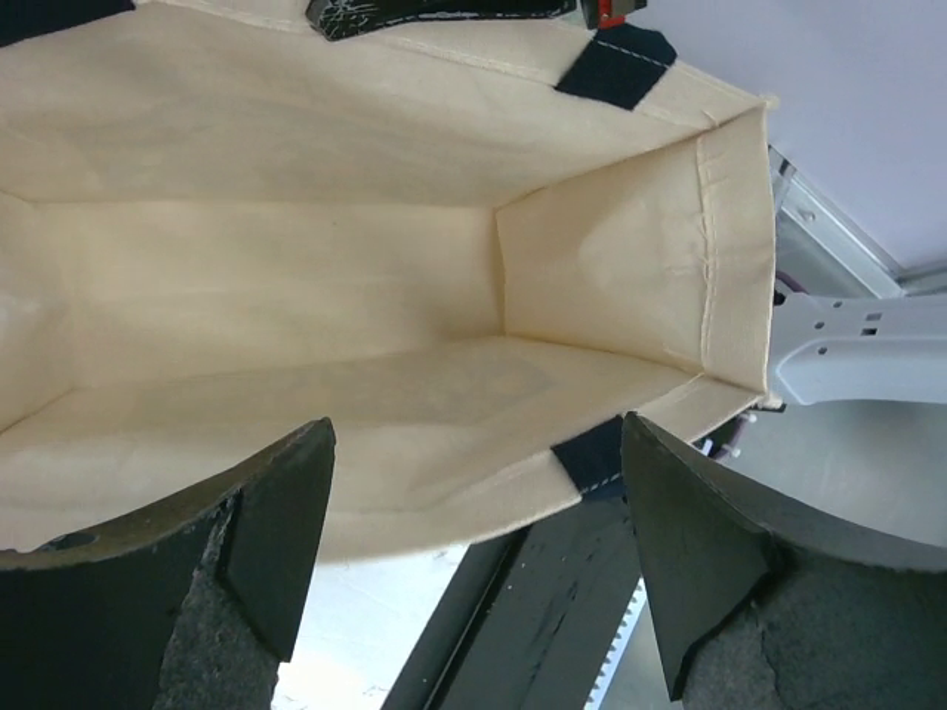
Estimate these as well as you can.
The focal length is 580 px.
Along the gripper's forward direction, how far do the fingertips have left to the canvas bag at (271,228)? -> The canvas bag at (271,228) is 23.2 centimeters ahead.
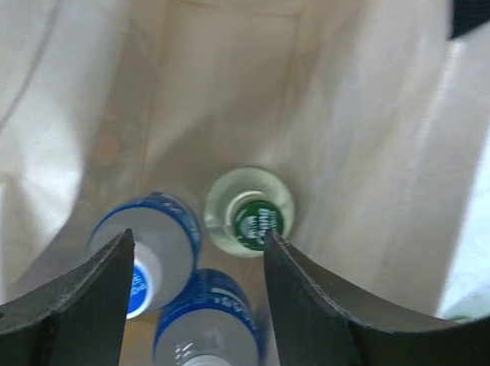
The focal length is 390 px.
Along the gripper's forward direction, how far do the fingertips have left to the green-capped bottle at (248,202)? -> The green-capped bottle at (248,202) is 4.7 centimeters ahead.
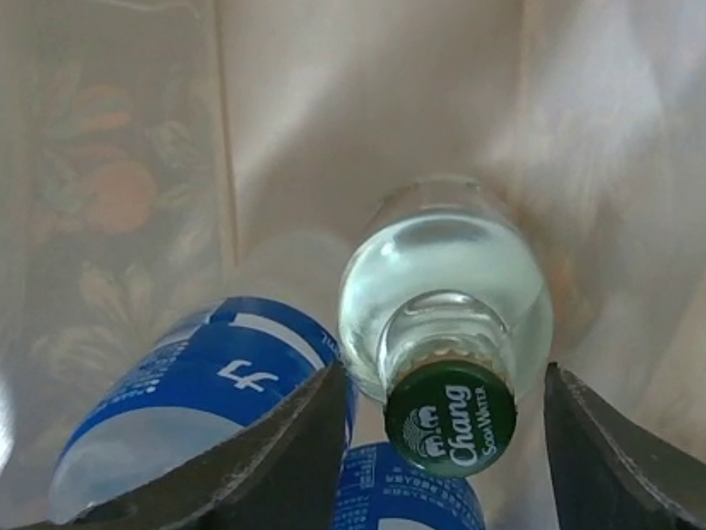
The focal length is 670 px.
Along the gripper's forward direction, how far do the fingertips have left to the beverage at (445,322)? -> The beverage at (445,322) is 1.0 centimeters ahead.
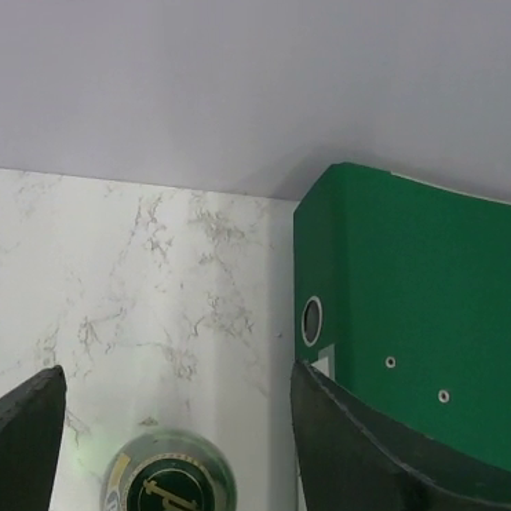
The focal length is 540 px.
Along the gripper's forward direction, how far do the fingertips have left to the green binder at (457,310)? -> The green binder at (457,310) is 11.3 centimeters ahead.
